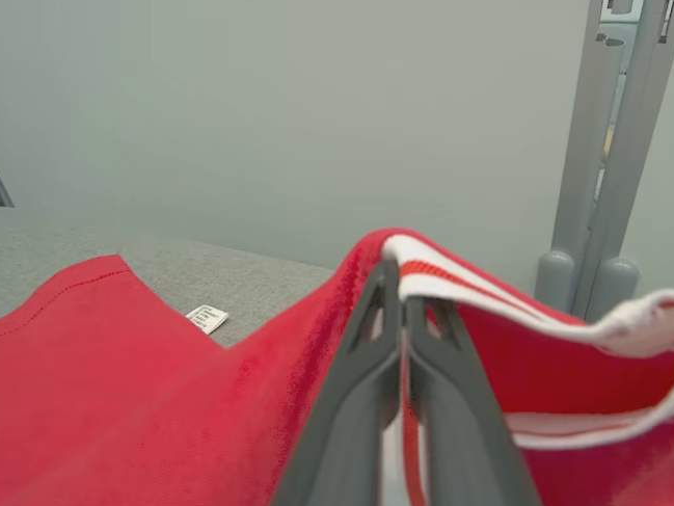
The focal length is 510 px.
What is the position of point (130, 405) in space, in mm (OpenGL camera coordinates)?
(-103, -76, -268)

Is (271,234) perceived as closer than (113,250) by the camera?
No

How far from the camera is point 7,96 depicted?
2.731 ft

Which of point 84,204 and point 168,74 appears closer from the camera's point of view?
point 168,74

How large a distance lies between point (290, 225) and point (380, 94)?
24.0cm

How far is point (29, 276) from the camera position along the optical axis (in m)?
0.388

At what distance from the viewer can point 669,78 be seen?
0.425 metres

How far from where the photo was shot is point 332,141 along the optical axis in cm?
60.9

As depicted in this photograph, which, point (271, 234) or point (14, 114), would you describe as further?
point (14, 114)

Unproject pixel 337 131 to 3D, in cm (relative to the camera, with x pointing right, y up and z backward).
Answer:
(0.0, 14.3, -59.9)

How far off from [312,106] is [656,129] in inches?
14.36

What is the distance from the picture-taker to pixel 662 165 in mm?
466

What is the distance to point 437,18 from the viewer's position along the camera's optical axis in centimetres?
48.2

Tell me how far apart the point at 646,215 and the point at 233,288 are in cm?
41.8

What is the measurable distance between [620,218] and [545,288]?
121 mm

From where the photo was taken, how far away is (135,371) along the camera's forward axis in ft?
0.944

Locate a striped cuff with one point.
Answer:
(662, 323)

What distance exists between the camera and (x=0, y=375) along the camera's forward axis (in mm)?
292
